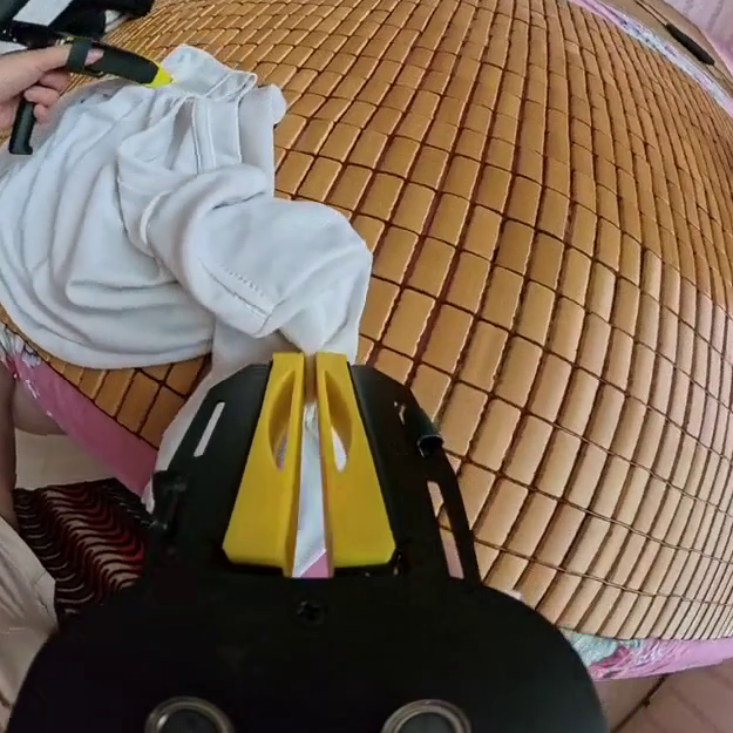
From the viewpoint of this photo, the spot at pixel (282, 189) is 0.249 m away.
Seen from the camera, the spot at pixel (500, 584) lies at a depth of 0.208 m.
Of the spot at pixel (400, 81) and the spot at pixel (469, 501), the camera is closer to the spot at pixel (469, 501).
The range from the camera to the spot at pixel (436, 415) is 0.224 m.
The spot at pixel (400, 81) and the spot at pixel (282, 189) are 0.183 m apart.
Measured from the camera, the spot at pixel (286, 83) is 0.269 m away.
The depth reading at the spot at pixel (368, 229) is 0.242 m.
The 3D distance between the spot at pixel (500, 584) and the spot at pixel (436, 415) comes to 0.139 m.
